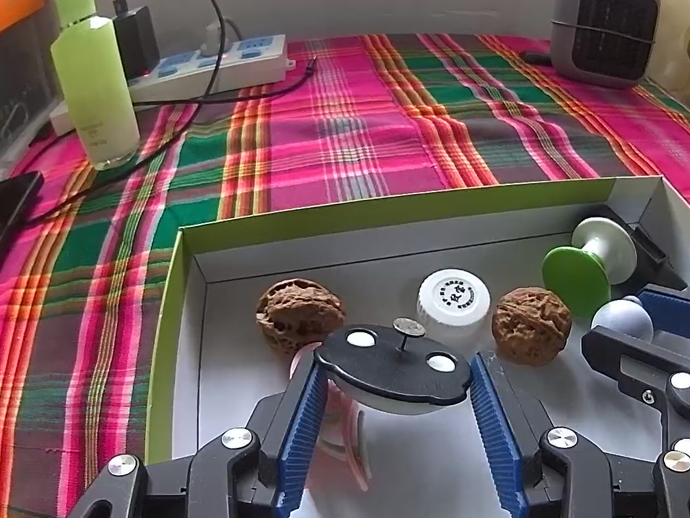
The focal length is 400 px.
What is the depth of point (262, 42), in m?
0.331
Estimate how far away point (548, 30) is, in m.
0.519
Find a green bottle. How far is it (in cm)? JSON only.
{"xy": [86, 56], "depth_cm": 17.6}
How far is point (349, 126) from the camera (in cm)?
25.9
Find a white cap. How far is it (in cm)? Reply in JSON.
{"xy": [454, 300], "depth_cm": 14.4}
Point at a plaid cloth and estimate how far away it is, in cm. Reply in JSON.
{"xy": [72, 358], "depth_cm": 13.7}
